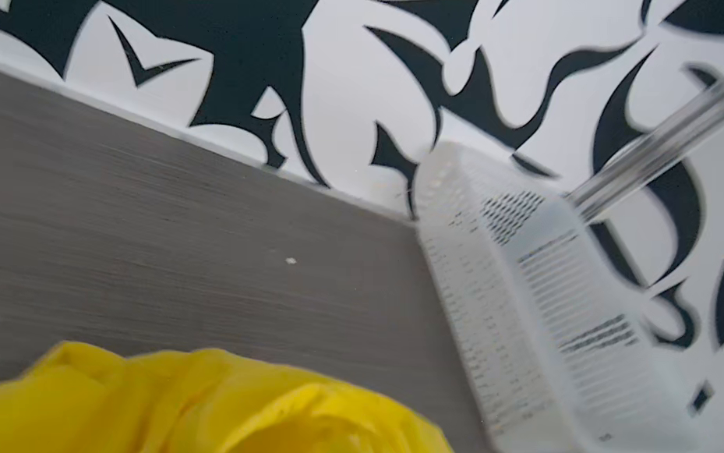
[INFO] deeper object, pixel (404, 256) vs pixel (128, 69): pixel (404, 256)
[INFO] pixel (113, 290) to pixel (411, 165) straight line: 41 cm
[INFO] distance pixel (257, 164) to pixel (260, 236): 12 cm
